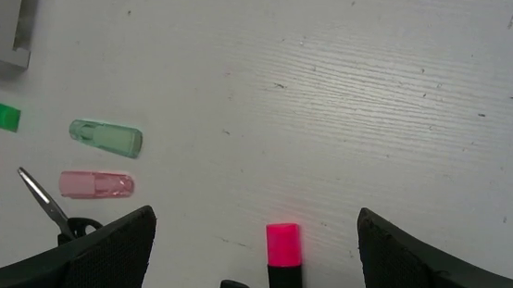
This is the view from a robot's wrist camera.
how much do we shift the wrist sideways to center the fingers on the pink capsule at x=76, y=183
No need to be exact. 19 centimetres to the left
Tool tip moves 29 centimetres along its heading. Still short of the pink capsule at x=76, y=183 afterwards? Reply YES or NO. NO
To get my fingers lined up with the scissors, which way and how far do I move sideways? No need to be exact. 20 centimetres to the left
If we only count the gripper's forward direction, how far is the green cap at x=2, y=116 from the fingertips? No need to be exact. roughly 22 centimetres
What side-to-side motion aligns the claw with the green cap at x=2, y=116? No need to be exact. 29 centimetres to the left
